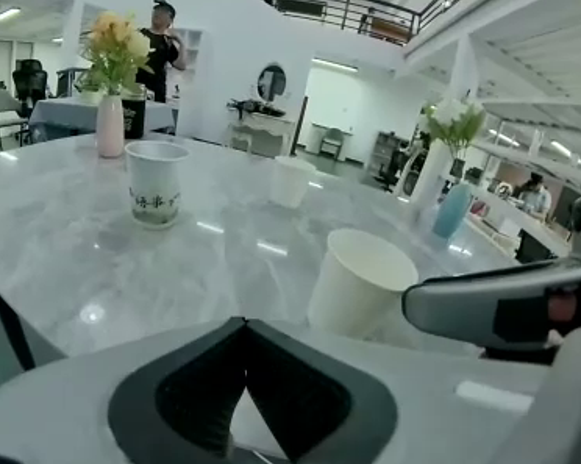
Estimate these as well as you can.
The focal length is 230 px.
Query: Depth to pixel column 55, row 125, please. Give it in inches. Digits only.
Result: 36.1
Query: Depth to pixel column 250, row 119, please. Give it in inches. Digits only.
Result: 120.2
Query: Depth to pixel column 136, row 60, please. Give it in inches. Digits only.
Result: 13.3
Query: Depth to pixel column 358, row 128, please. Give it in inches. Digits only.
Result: 213.3
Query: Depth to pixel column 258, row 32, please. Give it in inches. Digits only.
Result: 112.7
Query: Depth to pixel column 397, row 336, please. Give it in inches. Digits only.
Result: 8.4
